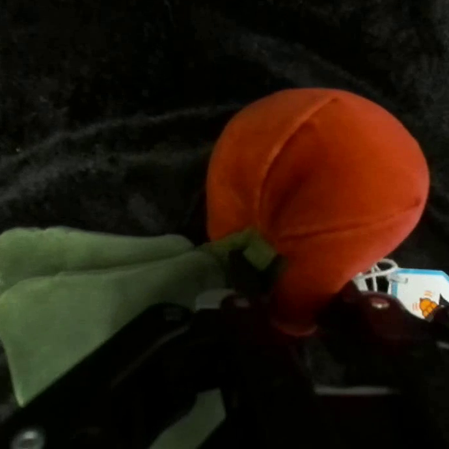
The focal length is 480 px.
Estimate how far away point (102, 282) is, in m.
0.165
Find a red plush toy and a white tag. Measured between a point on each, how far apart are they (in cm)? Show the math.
Red plush toy: pixel (317, 179), depth ≈ 14.1 cm
White tag: pixel (424, 288), depth ≈ 19.6 cm
Gap across the image ≈ 7.1 cm
Depth gap = 19.6 − 14.1 = 5.5 cm
Distance = √(gap across the image² + depth gap²) = √(7.1² + 5.5²) = 9.0 cm
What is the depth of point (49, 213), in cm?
19.4
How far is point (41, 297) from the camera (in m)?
0.166
